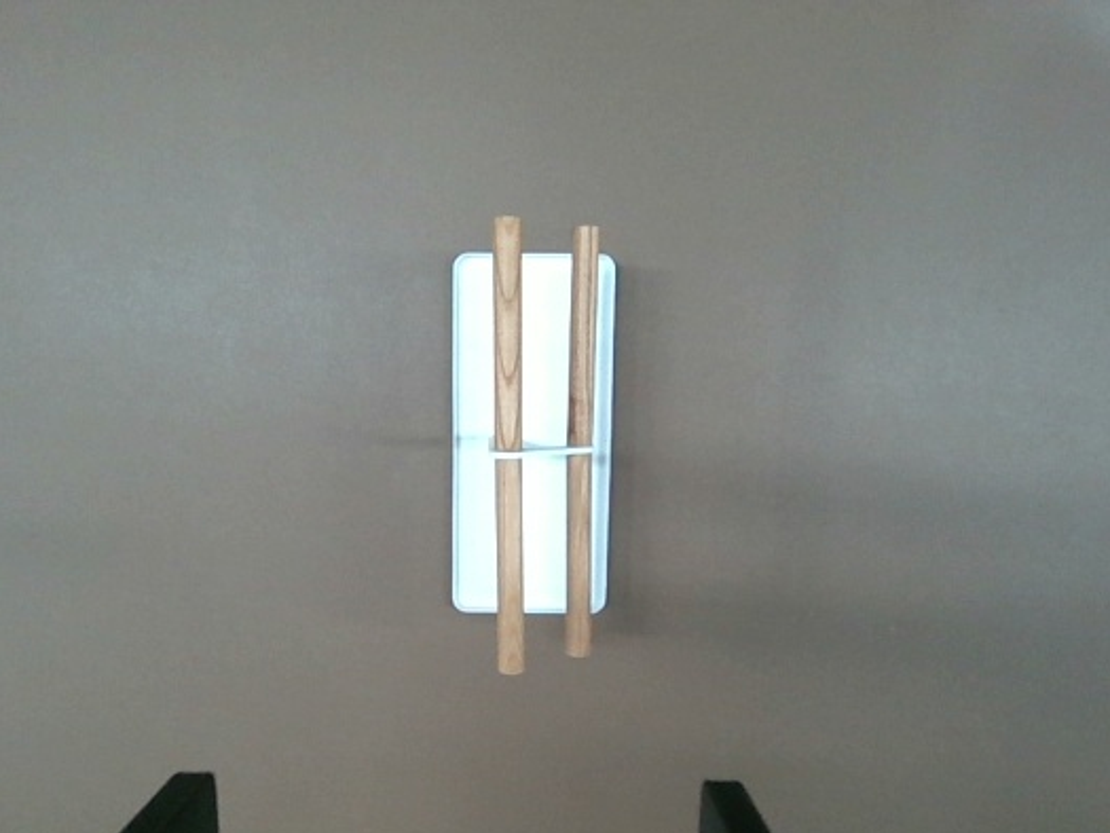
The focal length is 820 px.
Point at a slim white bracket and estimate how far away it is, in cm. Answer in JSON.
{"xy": [540, 497], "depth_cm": 52.8}
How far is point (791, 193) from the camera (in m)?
0.533
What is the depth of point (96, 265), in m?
0.540
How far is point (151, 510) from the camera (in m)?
0.565
